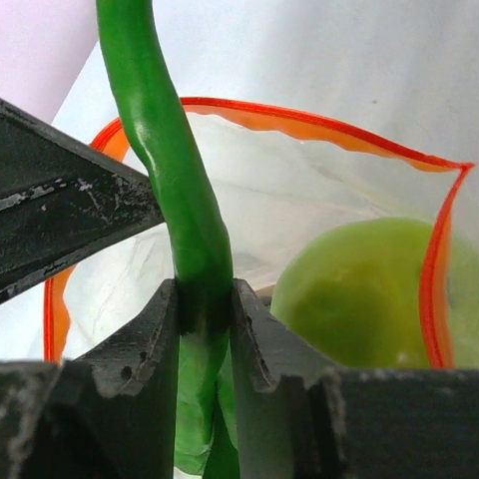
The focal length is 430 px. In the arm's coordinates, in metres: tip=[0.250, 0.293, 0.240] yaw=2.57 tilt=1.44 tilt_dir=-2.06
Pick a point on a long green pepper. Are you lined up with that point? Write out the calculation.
Long green pepper: at (176, 170)
Going straight down, the gripper lands at: (366, 396)
Error right in the picture ≈ 0.022 m, after correcting for the viewing angle (in raw pixels, the point is left of the landing spot)
Error up in the picture ≈ 0.010 m
Picture right, in the arm's axes = (cos(yaw), sin(yaw)) = (cos(2.57), sin(2.57)) = (-0.841, 0.541)
Picture up, in the arm's axes = (-sin(yaw), cos(yaw)) = (-0.541, -0.841)
Move = error right × picture right + error up × picture up = 0.022 × (-0.841, 0.541) + 0.010 × (-0.541, -0.841) = (-0.024, 0.003) m
Goal = tip + move = (0.250, 0.293) + (-0.024, 0.003) = (0.226, 0.296) m
Length of the move = √((-0.024)² + 0.003²) = 0.024 m
Lined up (within 0.02 m)? 0.024 ≥ 0.02, so no
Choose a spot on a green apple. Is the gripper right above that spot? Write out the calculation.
Green apple: at (380, 289)
Going straight down, the gripper lands at: (366, 396)
Error right in the picture ≈ 0.050 m
Error up in the picture ≈ 0.008 m
Picture right, in the arm's axes = (cos(yaw), sin(yaw)) = (cos(2.57), sin(2.57)) = (-0.841, 0.541)
Picture up, in the arm's axes = (-sin(yaw), cos(yaw)) = (-0.541, -0.841)
Move = error right × picture right + error up × picture up = 0.050 × (-0.841, 0.541) + 0.008 × (-0.541, -0.841) = (-0.046, 0.020) m
Goal = tip + move = (0.250, 0.293) + (-0.046, 0.020) = (0.204, 0.313) m
Length of the move = √((-0.046)² + 0.020²) = 0.050 m
Lined up (within 0.02 m)? 0.050 ≥ 0.02, so no
